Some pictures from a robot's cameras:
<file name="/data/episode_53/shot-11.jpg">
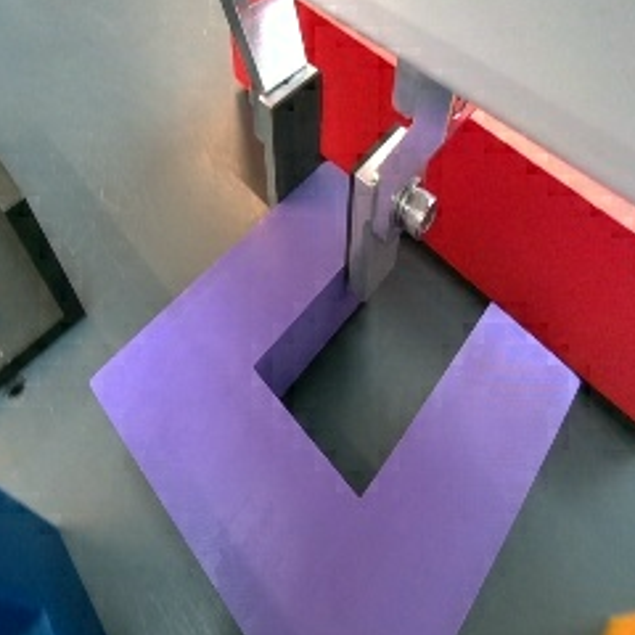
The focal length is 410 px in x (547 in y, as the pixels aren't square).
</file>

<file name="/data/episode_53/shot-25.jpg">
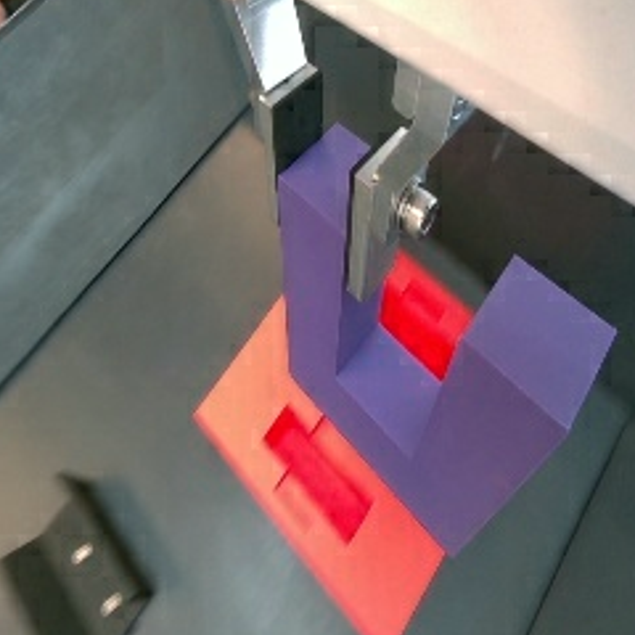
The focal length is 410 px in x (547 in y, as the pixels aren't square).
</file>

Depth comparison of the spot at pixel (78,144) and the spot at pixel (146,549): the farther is the spot at pixel (78,144).
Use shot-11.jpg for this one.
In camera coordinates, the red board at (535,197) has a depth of 139 mm.
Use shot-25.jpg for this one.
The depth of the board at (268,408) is 389 mm.
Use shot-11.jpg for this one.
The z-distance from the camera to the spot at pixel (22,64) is 229 mm.
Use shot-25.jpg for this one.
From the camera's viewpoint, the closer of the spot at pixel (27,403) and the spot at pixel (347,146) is the spot at pixel (347,146).
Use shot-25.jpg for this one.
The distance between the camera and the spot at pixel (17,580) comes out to 375 mm.
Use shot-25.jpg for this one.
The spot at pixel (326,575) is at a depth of 341 mm.
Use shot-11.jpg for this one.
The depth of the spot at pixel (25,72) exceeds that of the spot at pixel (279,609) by 126 mm.
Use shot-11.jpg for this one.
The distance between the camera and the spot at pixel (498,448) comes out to 121 mm.
